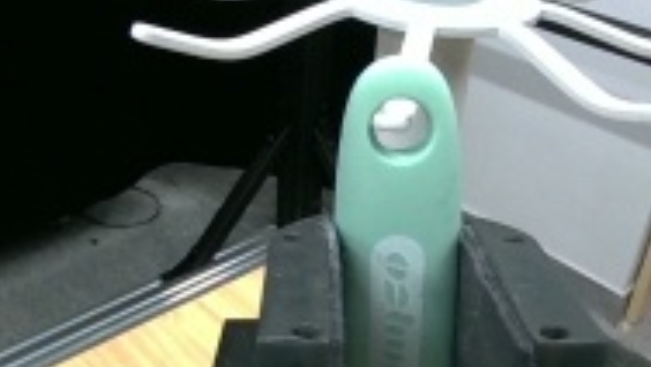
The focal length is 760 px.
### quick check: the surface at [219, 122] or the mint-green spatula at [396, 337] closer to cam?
The closer one is the mint-green spatula at [396, 337].

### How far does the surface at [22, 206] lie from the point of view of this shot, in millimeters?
The camera is 1568 millimeters from the surface at [22, 206].

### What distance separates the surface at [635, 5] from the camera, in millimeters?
1362 millimeters from the camera.

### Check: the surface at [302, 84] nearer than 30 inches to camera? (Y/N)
N.

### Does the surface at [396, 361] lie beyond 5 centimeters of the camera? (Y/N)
Y.

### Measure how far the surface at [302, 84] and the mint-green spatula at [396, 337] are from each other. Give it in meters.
I'd say 1.537 meters.

